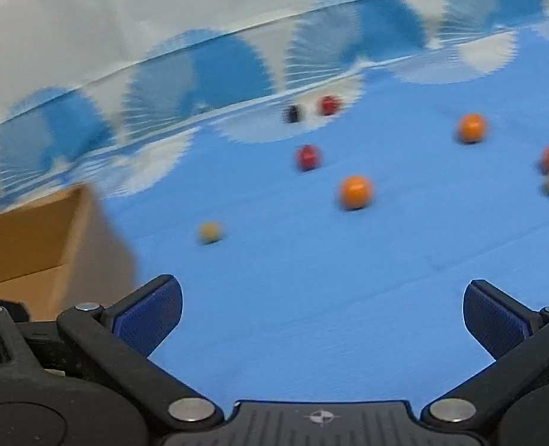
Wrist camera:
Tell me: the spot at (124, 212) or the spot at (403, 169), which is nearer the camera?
the spot at (403, 169)
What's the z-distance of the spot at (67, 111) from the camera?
72.9cm
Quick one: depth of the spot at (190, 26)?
69.4cm
